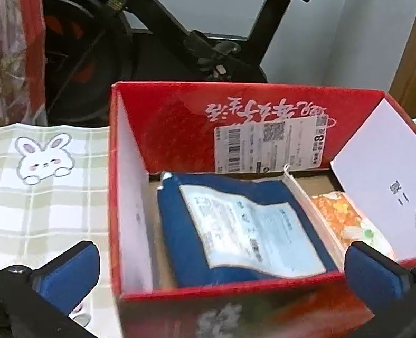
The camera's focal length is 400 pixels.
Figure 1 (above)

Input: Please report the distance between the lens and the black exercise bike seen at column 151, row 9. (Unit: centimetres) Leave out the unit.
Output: 100.1
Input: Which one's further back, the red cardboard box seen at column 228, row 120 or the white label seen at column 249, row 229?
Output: red cardboard box
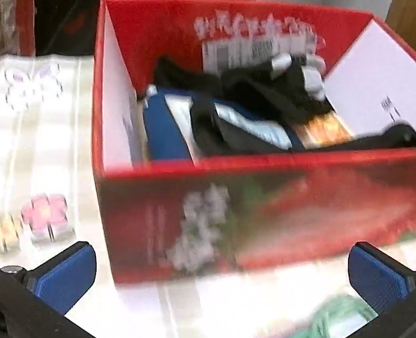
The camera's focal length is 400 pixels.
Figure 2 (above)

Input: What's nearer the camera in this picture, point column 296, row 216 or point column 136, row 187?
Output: point column 136, row 187
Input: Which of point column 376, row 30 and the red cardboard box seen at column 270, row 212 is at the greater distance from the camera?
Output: point column 376, row 30
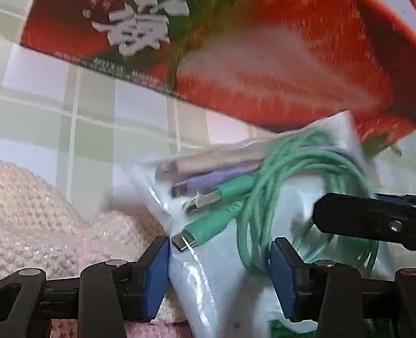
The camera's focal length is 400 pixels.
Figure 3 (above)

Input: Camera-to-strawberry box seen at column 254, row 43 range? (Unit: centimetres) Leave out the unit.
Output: 21.4
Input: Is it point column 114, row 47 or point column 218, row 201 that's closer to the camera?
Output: point column 218, row 201
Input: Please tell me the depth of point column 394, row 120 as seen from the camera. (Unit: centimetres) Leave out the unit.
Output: 29.2
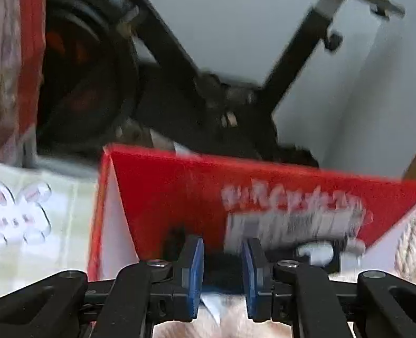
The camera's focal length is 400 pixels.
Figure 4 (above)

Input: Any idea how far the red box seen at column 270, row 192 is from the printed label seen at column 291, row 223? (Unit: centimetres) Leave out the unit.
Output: 4.4
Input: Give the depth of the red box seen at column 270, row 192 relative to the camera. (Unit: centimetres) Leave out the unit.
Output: 31.8
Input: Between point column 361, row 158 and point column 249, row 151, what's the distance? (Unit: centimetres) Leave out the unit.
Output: 32.8
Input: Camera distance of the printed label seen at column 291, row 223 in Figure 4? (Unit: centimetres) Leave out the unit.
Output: 34.0
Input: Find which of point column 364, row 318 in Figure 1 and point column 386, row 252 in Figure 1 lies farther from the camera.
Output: point column 386, row 252 in Figure 1
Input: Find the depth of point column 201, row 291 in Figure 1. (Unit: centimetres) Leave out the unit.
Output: 21.0
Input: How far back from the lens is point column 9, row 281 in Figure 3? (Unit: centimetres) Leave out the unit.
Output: 8.9
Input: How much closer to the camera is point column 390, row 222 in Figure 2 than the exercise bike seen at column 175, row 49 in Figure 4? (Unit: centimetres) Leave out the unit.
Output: 65.2
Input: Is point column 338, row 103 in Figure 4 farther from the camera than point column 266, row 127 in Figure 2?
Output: yes
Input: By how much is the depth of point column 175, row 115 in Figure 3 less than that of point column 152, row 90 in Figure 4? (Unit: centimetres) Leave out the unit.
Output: 83.4
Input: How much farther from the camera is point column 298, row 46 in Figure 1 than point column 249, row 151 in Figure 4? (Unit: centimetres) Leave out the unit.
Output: 21.2
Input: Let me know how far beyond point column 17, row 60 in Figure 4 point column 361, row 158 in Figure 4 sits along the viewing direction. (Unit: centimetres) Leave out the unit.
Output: 32.8
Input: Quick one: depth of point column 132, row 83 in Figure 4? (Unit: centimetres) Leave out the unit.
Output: 101.4
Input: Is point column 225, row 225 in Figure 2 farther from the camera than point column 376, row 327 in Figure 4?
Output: yes
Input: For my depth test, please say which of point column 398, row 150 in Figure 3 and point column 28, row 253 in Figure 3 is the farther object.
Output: point column 398, row 150 in Figure 3
